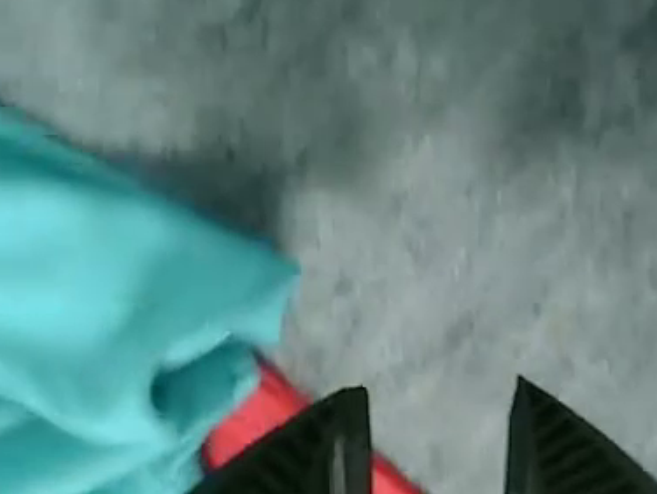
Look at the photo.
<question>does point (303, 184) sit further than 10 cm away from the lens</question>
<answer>yep</answer>
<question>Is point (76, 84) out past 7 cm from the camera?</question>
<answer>yep</answer>
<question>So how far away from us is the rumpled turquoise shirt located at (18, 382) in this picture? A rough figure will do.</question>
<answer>15 cm</answer>
